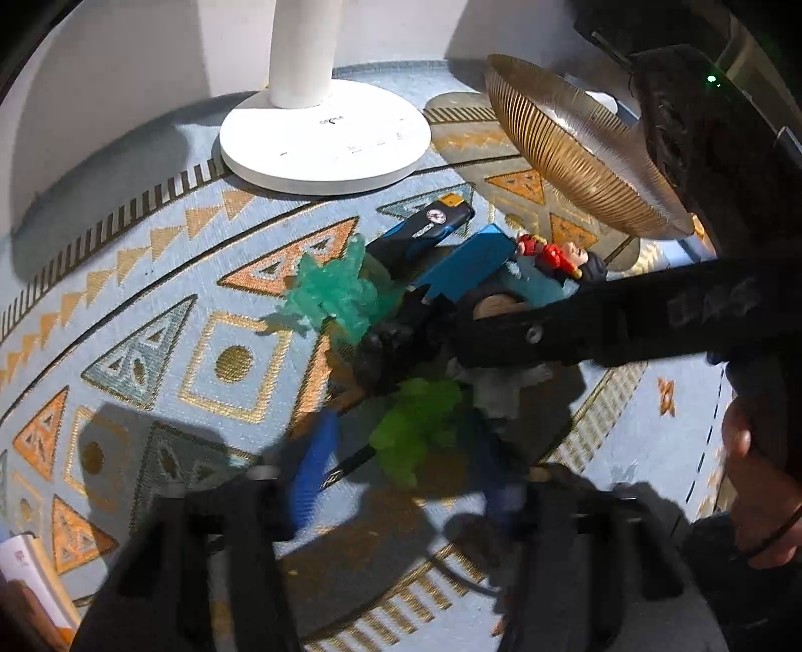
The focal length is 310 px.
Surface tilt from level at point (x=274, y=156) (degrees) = 1 degree
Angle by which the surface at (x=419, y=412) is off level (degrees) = 11 degrees
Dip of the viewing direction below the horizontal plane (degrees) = 63 degrees
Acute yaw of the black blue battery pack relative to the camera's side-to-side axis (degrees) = 48 degrees
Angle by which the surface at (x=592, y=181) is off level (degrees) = 63 degrees
